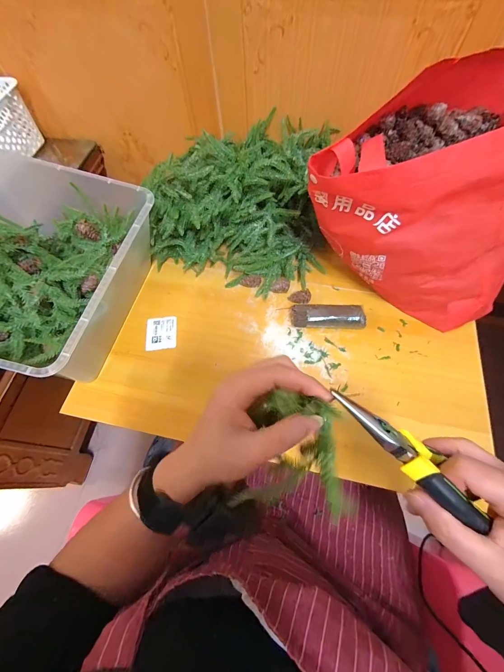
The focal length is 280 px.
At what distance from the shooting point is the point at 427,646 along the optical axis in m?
0.319

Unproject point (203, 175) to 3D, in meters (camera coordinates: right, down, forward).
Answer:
(-0.083, -0.276, 0.481)

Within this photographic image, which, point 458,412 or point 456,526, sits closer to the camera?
point 456,526

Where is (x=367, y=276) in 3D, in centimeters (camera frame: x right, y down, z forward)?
(18.0, -9.4, 43.9)

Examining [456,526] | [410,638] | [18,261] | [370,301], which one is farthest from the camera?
[370,301]

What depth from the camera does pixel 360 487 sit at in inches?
16.14

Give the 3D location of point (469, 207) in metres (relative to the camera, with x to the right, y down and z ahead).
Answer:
(0.255, -0.151, 0.330)

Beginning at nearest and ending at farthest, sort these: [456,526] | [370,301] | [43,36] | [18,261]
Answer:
[456,526] < [18,261] < [370,301] < [43,36]

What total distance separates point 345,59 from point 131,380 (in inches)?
24.74

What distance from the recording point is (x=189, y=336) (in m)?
0.462

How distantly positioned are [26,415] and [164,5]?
803 mm

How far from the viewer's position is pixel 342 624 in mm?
214

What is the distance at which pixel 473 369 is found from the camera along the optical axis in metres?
0.414

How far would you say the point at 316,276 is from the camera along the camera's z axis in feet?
1.658

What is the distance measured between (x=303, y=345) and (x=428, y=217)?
229 millimetres

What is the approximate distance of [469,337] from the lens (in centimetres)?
44.4

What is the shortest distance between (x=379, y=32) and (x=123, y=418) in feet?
2.300

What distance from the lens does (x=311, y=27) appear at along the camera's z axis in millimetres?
442

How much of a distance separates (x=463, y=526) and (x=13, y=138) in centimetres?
94.7

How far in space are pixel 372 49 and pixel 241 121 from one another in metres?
0.251

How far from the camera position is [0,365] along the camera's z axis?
29.1cm

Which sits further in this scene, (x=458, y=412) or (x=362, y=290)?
(x=362, y=290)

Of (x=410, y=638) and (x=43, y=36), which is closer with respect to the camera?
(x=410, y=638)
